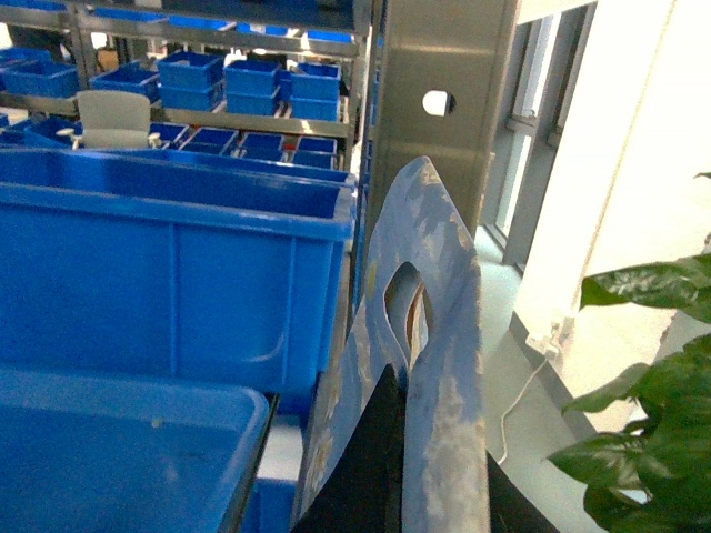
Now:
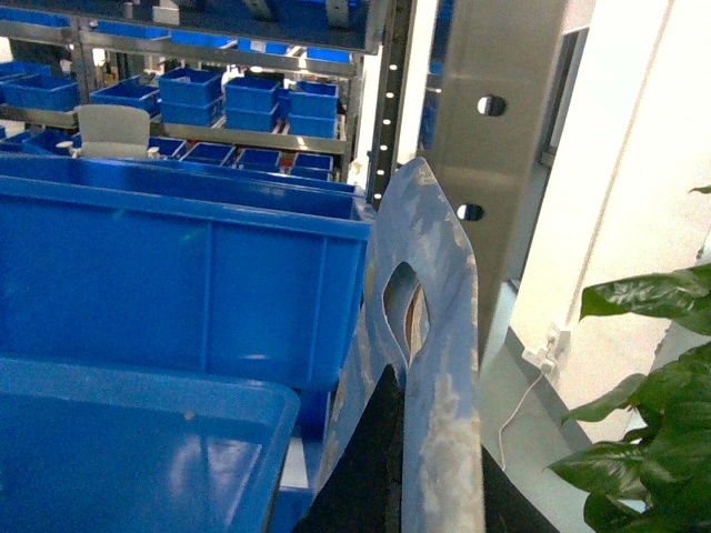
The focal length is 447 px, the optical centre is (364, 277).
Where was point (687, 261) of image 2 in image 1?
[695, 246]
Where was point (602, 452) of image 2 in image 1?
[602, 443]
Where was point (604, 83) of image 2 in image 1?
[613, 61]
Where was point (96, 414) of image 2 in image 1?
[61, 421]
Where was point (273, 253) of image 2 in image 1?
[240, 254]
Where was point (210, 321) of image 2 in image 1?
[177, 325]
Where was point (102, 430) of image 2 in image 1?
[66, 438]
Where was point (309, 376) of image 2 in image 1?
[283, 380]
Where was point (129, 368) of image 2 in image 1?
[96, 372]
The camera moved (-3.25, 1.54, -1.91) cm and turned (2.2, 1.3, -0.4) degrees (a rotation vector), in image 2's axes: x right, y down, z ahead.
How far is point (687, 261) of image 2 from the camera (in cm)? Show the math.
Same point in image 1: (695, 246)
Lens distortion: small
With the camera's turn undone = (695, 246) rotated by (-2.2, -1.3, 0.4) degrees = (679, 266)
Shift in x = 679 − 687 = -8 px, too small to triangulate
Depth ≈ 108.4 cm
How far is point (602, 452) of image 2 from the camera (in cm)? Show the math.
Same point in image 1: (602, 443)
Lens distortion: small
With the camera's turn undone = (602, 443) rotated by (-2.2, -1.3, 0.4) degrees = (591, 462)
Shift in x = 591 − 602 = -11 px
Pixels from centre = 591 − 364 = 227 px
Depth = (focal length × move right − pixels from centre × move ahead) / shift = (447 × (-3.25) − 227 × (-1.91)) / (-11) = (-1452.75 − (-433.57)) / (-11) = -1019.18 / (-11) = 92.7 cm
